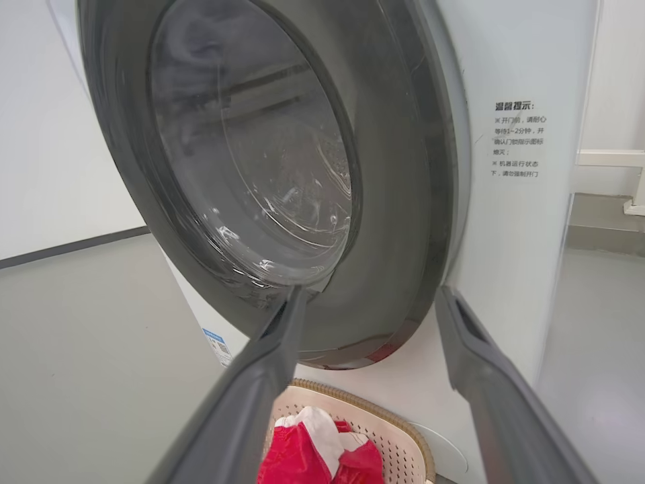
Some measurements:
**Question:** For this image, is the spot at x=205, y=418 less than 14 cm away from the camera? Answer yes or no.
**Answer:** Yes

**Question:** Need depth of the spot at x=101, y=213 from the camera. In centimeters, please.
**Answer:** 183.1

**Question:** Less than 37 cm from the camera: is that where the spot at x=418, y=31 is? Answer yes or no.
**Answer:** Yes

